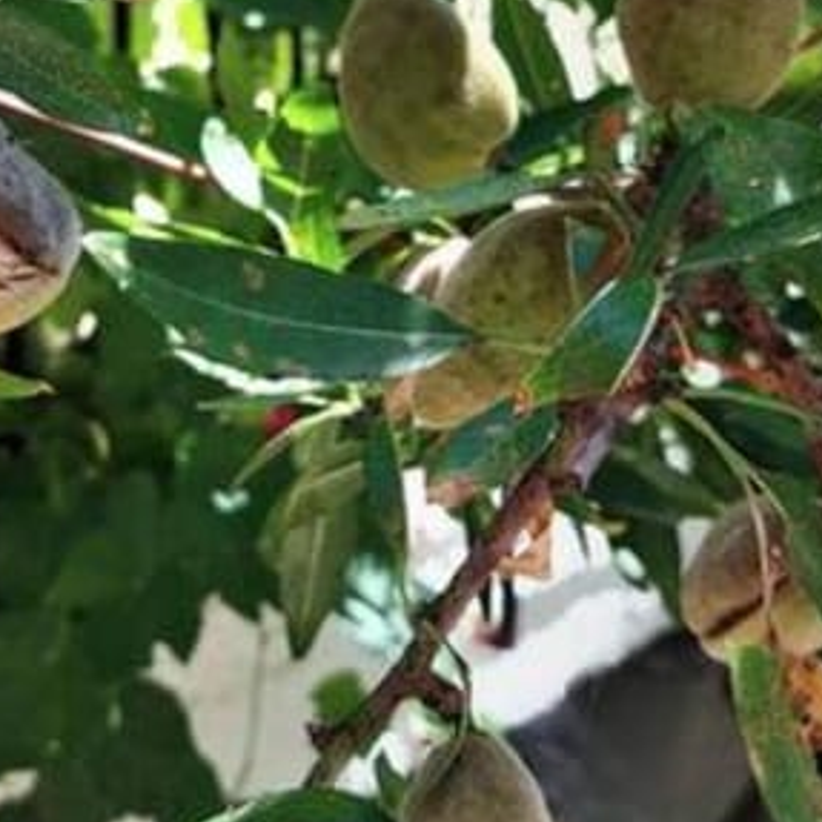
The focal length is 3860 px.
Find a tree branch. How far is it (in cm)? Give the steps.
Pixel: (485, 562)
Opposite edges: (313, 786), (663, 339)
Size in the image = sqrt((663 - 313)^2 + (786 - 339)^2) = 568 px
Real size ≈ 8.0 cm
Distance = focal length * real size / size in the image = 3860 * 8.0 / 568 = 54.4 cm
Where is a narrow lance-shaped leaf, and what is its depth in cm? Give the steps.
Pixel: (279, 310)
Opposite edges: (90, 250), (468, 339)
Size in the image = sqrt((468 - 90)^2 + (339 - 250)^2) = 388 px
Real size ≈ 5.4 cm
Distance = focal length * real size / size in the image = 3860 * 5.4 / 388 = 53.7 cm
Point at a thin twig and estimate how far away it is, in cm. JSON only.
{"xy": [81, 130], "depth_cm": 58.8}
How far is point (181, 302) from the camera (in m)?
0.540
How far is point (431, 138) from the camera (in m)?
0.633
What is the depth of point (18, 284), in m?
0.484
